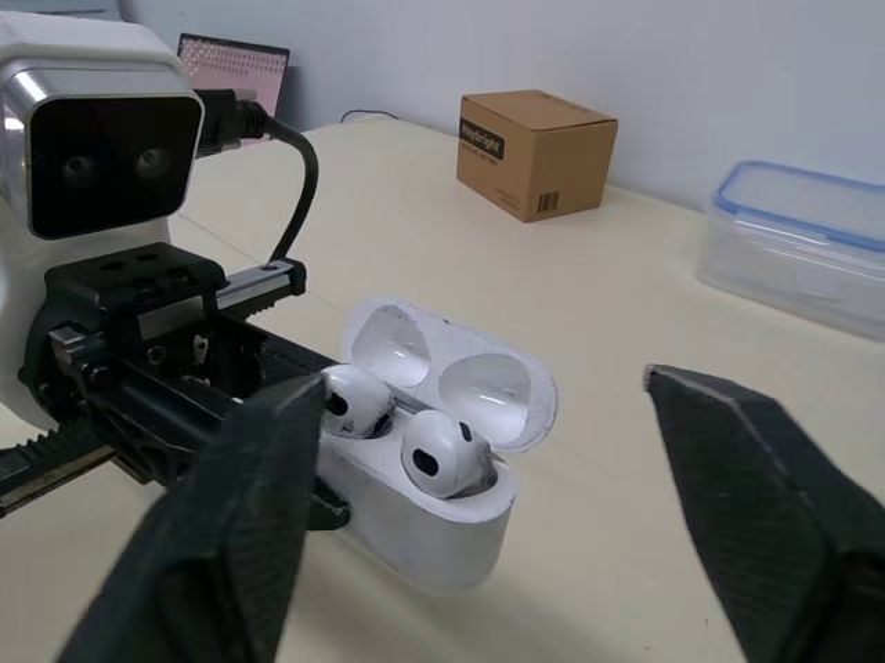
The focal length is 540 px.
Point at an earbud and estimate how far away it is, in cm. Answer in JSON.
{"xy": [447, 456], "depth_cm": 9.8}
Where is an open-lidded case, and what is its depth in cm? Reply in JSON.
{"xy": [450, 366], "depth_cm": 11.4}
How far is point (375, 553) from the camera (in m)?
0.110
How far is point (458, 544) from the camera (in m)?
0.099
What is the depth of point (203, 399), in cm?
12.7
